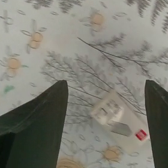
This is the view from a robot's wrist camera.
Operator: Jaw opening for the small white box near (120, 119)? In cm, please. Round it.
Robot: 3
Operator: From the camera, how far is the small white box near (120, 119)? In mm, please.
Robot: 213
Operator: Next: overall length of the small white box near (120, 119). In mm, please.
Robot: 55
